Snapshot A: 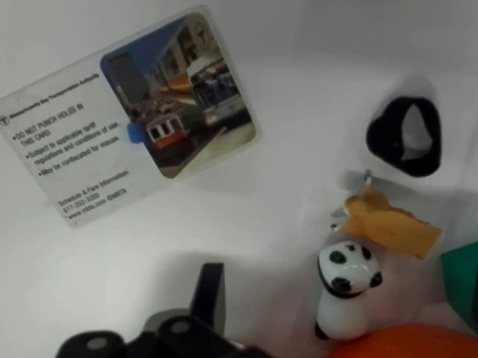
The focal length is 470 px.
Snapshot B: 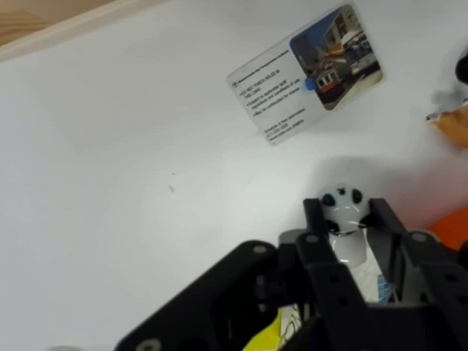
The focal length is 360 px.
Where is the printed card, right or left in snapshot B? right
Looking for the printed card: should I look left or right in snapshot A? left
